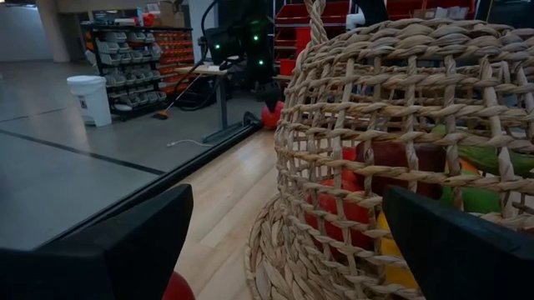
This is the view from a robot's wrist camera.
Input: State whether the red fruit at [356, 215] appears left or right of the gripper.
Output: Right
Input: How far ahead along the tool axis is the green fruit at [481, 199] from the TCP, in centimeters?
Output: 5.2 centimeters
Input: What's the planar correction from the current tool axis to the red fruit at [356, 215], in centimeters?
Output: Right 5.6 centimeters / down 6.1 centimeters
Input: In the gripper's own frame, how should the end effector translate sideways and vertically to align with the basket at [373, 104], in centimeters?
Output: Right 6.3 centimeters / up 2.1 centimeters
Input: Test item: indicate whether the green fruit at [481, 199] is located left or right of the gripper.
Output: Right
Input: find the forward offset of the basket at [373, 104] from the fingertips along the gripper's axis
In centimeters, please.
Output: 9.4 centimeters
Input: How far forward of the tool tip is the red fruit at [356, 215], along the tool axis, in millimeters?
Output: 80 millimeters
